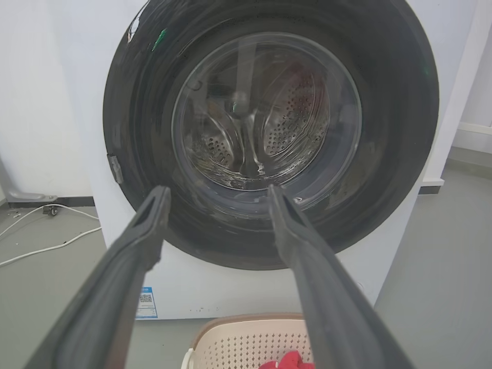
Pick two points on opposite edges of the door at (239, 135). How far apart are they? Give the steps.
True size ≈ 49.4 cm
Edges: (104, 135), (433, 135)
Size in the image = 433 − 104 = 329 px
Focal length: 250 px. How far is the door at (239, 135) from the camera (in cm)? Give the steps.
Depth = focal length × true size ÷ size in the image = 250 × 49.4 ÷ 329 = 37.5 cm
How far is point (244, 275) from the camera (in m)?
0.550
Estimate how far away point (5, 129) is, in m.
0.984
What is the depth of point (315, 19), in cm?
32.4
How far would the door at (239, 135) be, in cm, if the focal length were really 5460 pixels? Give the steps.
Depth = focal length × true size ÷ size in the image = 5460 × 49.4 ÷ 329 = 819.8 cm
